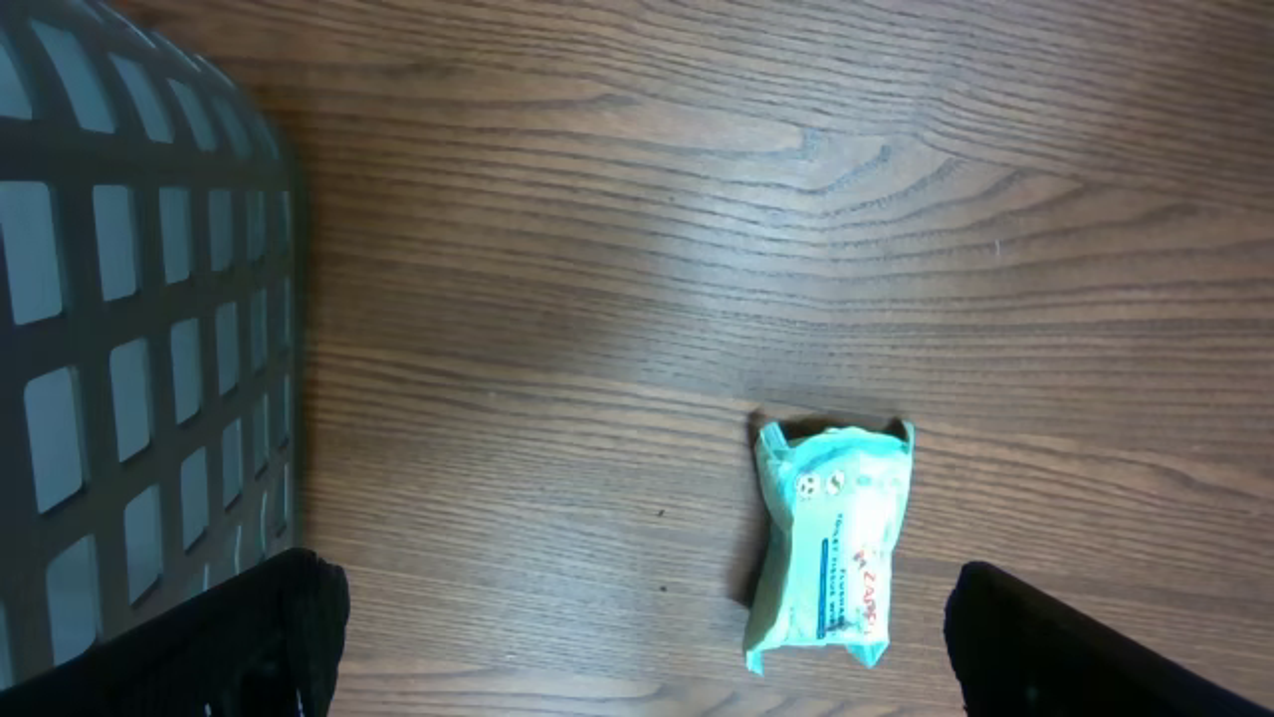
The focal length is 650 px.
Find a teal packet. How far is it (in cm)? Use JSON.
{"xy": [833, 475], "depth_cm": 28.5}
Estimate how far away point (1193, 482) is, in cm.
32.3
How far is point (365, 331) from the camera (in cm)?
28.5
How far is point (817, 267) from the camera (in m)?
0.29
